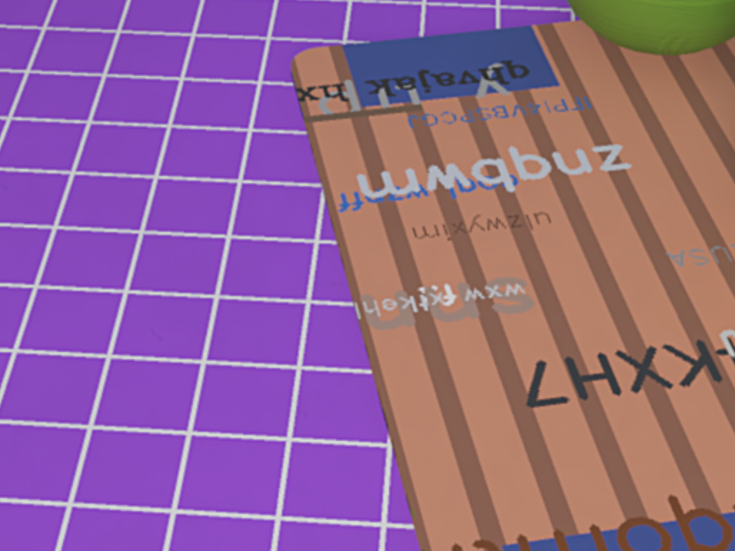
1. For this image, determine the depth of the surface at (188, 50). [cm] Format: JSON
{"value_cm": 51.0}
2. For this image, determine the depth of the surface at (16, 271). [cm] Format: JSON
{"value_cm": 43.3}
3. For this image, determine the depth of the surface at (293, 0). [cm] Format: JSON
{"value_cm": 53.2}
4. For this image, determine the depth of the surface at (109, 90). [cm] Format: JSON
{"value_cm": 49.4}
